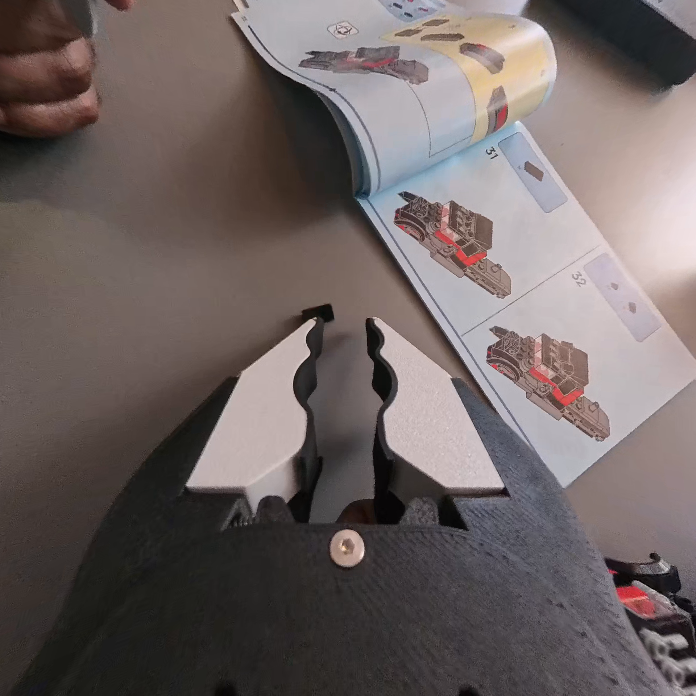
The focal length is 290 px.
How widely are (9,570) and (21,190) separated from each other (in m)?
0.181

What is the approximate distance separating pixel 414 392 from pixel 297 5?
26.3cm

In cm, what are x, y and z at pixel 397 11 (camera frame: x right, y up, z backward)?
(3.4, 22.7, -19.7)

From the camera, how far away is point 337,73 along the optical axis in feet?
0.513

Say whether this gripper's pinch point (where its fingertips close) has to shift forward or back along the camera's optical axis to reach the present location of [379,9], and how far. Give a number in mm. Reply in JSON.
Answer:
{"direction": "forward", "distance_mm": 43}

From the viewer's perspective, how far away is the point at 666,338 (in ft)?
0.580

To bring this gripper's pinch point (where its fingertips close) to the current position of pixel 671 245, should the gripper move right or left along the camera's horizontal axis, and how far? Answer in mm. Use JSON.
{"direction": "right", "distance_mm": 212}

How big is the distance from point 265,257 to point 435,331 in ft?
0.337

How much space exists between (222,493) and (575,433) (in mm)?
181

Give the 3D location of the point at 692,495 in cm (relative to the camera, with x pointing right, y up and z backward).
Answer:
(19.1, -8.2, -16.2)

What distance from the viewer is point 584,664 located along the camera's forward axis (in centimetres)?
4.0

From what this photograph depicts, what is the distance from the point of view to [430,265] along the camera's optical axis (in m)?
0.169

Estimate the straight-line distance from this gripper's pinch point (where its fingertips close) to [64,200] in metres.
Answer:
0.161

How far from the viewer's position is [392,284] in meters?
0.166

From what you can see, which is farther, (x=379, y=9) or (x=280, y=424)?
(x=379, y=9)

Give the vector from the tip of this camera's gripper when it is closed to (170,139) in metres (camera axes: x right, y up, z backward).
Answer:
(-0.100, 0.104, -0.013)

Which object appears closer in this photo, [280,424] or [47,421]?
[280,424]

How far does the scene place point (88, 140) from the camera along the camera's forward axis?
16.1 cm

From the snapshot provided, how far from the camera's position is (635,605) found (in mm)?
115

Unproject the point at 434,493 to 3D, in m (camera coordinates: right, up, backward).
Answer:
(0.019, -0.032, -0.064)

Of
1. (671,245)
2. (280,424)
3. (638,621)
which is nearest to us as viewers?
(280,424)

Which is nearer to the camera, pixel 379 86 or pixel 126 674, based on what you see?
pixel 126 674

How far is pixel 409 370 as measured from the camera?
99 millimetres

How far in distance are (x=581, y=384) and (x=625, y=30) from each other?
0.846 ft

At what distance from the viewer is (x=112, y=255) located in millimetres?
152

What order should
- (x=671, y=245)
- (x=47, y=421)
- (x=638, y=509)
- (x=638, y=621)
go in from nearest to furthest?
(x=638, y=621)
(x=47, y=421)
(x=638, y=509)
(x=671, y=245)

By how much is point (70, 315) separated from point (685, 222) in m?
0.372
